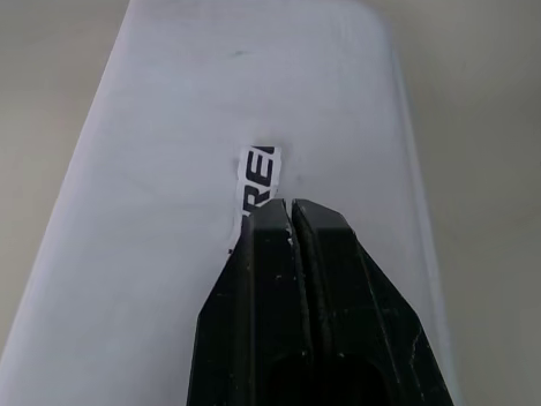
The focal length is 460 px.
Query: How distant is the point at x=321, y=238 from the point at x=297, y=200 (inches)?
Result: 0.8 in.
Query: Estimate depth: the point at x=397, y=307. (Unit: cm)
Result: 6.6 cm.
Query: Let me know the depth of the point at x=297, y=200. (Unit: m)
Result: 0.096 m.
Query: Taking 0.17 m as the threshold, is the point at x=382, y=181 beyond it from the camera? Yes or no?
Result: No.
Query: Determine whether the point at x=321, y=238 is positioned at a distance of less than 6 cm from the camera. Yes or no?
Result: No.
